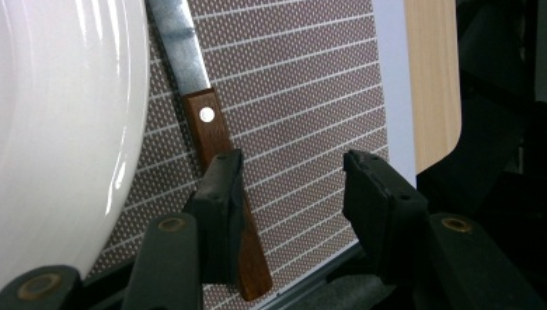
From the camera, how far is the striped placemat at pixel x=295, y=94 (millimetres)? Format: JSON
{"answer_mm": 150}

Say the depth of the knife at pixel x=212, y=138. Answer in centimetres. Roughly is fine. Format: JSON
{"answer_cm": 12}

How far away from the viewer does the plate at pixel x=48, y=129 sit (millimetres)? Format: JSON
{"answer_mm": 76}

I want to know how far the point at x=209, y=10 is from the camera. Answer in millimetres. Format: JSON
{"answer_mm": 122}

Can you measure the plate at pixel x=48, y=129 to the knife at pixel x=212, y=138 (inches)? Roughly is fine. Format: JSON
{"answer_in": 2}

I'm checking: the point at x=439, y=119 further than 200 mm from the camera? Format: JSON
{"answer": true}

